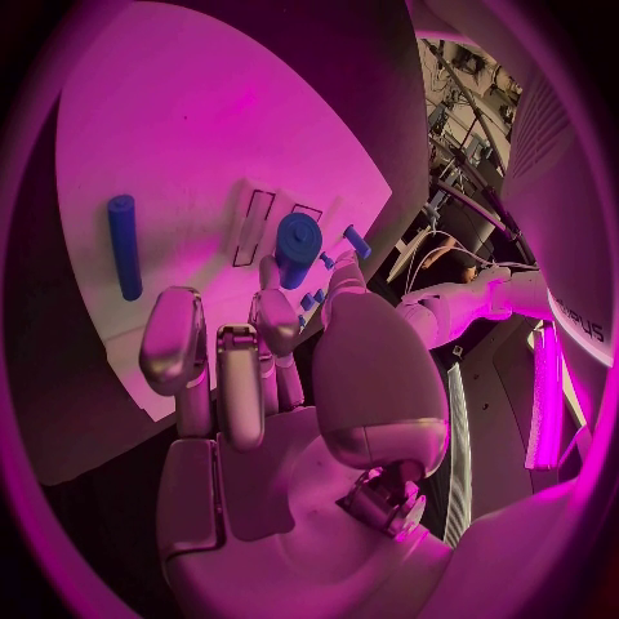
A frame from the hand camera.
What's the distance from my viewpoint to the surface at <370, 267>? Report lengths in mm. Maybe 577 mm.
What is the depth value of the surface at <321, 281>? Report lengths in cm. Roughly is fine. I'd estimate 31 cm.
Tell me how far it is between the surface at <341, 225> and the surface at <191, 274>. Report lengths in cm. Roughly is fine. approx 19 cm
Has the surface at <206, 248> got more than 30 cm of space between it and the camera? nope
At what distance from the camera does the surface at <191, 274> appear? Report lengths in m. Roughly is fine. 0.12 m.
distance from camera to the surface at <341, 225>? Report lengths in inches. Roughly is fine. It's 9 in away.
